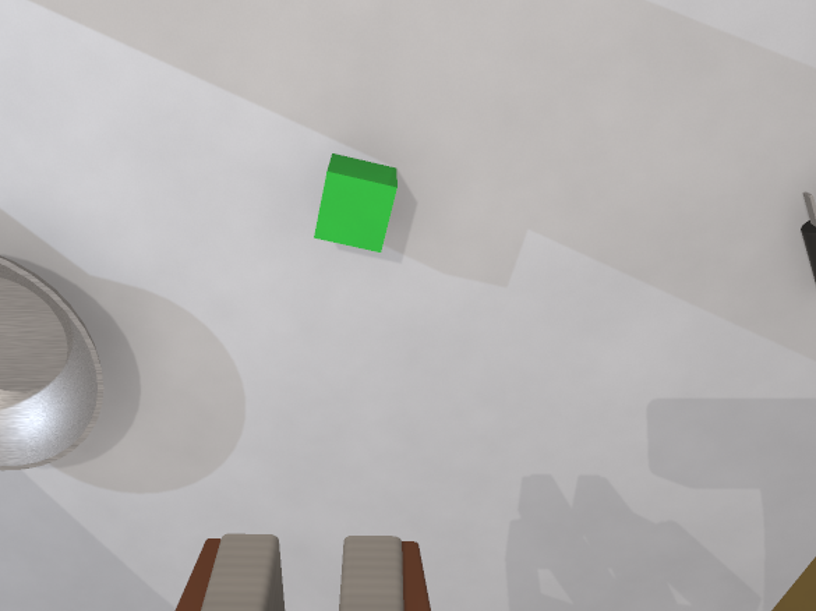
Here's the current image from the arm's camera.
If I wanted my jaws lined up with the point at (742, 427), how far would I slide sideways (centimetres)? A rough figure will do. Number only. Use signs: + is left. -22
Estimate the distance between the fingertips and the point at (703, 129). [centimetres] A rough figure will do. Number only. 30
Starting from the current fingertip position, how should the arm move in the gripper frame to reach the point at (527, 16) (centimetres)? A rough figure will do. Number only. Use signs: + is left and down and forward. -7, -6, +25
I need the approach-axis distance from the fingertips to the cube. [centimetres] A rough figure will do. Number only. 22
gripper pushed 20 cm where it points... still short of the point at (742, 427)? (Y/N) Y
